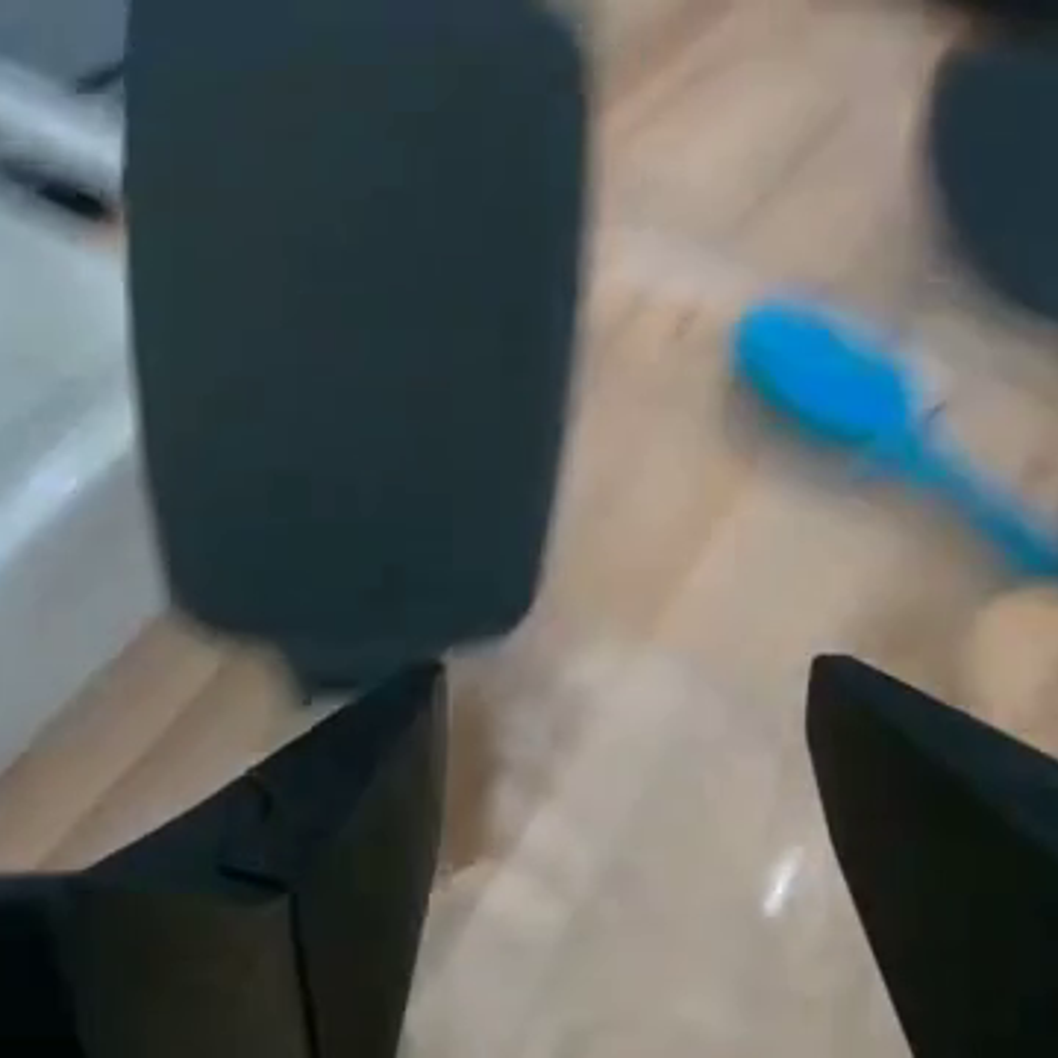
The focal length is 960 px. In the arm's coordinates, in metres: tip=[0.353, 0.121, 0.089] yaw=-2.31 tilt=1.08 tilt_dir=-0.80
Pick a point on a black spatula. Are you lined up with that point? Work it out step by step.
Black spatula: pixel (354, 324)
Spot straight below the gripper: (552, 976)
Gap right in the picture ~ -0.042 m
Gap up in the picture ~ 0.070 m
Picture right, in the arm's axes = (cos(yaw), sin(yaw)) = (cos(-2.31), sin(-2.31)) = (-0.674, -0.739)
Picture up, in the arm's axes = (-sin(yaw), cos(yaw)) = (0.739, -0.674)
Move = gap right * picture right + gap up * picture up = -0.042 * (-0.674, -0.739) + 0.070 * (0.739, -0.674) = (0.080, -0.016) m
Target = tip + move = (0.353, 0.121) + (0.080, -0.016) = (0.433, 0.105) m
Distance to move = sqrt(0.080**2 + (-0.016)**2) = 0.082 m
Lined up (within 0.02 m)? 0.082 >= 0.02, so no
